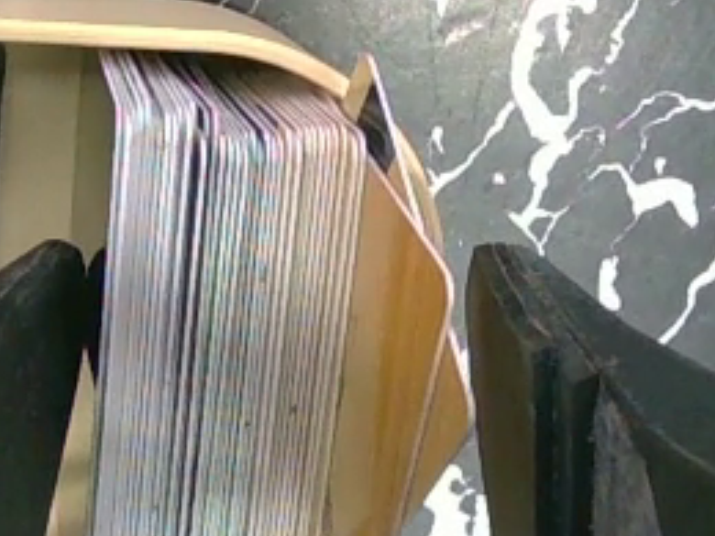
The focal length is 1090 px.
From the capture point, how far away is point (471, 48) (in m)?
0.194

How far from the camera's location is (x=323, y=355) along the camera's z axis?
12.8 centimetres

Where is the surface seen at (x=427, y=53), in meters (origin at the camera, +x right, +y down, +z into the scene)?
(0.013, -0.039, 0.193)

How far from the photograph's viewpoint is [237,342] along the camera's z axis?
12.6 centimetres

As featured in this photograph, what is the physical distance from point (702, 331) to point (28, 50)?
0.143m

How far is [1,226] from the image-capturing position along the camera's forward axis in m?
0.184

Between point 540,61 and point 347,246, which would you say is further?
point 540,61

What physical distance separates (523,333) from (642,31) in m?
0.108

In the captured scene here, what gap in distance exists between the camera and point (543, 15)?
0.636ft

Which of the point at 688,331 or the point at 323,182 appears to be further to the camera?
the point at 688,331

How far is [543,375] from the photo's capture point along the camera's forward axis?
104 mm

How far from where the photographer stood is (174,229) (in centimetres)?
12.1

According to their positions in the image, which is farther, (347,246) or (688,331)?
(688,331)

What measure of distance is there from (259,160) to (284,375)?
0.026 metres

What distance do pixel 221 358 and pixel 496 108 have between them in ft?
0.304

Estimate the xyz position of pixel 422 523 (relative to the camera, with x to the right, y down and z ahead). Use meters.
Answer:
(0.013, 0.052, 0.230)

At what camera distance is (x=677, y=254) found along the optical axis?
21.8cm

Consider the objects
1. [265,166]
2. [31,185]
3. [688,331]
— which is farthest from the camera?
[688,331]

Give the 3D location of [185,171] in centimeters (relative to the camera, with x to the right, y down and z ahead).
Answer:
(-1.9, -1.1, 11.9)

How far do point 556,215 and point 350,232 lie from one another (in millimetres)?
93

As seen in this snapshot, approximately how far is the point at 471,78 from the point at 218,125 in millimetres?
86

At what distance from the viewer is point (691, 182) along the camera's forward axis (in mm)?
213

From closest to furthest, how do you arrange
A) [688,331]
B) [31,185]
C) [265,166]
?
[265,166], [31,185], [688,331]
